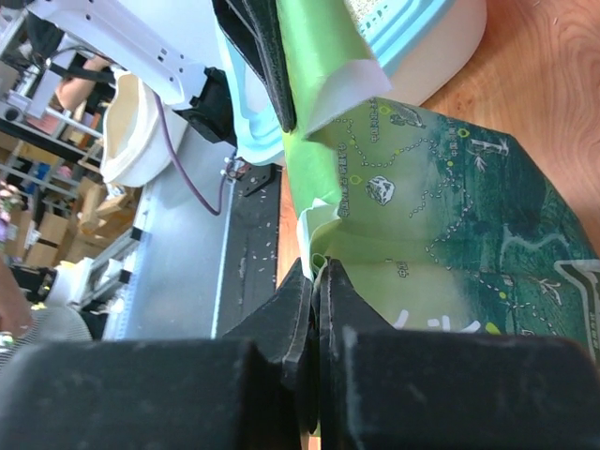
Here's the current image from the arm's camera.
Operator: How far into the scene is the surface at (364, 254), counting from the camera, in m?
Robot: I'd estimate 0.164 metres.
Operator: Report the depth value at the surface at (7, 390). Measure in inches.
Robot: Its depth is about 1.3 inches.
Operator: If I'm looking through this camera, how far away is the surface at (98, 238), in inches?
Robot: Maybe 129.9 inches.
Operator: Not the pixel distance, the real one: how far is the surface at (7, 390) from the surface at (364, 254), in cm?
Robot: About 14.0 centimetres.
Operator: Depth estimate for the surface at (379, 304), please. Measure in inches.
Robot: I'd say 5.6 inches.
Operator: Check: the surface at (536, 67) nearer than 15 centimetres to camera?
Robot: No.
